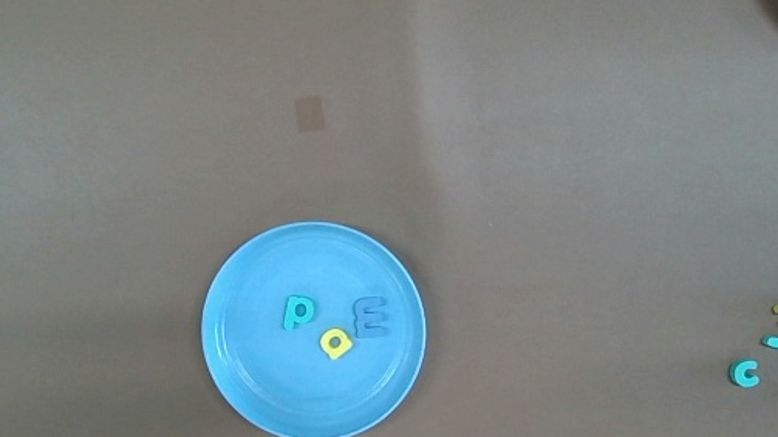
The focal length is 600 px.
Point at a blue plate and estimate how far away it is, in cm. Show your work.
Position in the image: (314, 325)
Edge pixels: (235, 252), (391, 408)
Apparent size = √((391 − 235)² + (408 − 252)²) = 221 px
Actual size ≈ 19.7 cm
Distance from the camera = focal length × actual size / apparent size = 600 × 19.7 / 221 = 53.5 cm
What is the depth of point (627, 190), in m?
0.54
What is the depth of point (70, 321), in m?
0.56
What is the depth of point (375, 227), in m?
0.54
